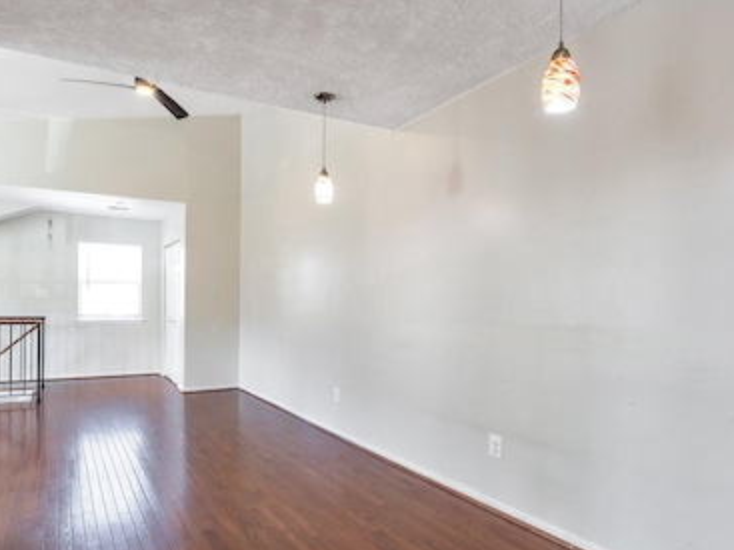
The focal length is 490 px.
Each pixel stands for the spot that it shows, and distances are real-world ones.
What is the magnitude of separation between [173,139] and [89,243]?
241cm

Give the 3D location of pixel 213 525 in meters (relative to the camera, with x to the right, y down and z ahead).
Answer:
(-0.85, 1.38, 2.58)

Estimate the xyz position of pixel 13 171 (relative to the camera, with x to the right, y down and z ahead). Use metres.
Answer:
(-4.14, -1.19, 5.62)

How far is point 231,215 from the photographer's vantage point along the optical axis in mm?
6782

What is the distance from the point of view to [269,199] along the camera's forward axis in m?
5.99

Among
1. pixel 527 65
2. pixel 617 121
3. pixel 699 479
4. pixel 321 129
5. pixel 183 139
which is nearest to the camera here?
pixel 699 479

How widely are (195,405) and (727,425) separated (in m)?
5.09

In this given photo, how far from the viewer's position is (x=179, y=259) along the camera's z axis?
22.5ft

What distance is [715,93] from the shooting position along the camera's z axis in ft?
7.00

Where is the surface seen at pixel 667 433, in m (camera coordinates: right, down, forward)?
(1.29, 0.69, 2.18)

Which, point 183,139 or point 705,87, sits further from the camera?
point 183,139

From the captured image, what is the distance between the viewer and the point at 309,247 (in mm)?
5070

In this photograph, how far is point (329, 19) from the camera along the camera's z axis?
2415 mm

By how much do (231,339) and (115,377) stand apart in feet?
7.71

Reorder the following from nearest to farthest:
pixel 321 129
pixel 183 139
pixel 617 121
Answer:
pixel 617 121 < pixel 321 129 < pixel 183 139

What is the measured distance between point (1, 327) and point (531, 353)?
7.54m

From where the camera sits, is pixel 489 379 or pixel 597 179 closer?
pixel 597 179

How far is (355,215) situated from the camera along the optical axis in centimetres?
437

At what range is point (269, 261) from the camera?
597cm

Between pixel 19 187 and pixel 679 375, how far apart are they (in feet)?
21.7

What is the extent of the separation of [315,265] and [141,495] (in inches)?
104

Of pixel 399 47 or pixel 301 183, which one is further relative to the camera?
pixel 301 183

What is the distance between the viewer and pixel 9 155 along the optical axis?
5.63m
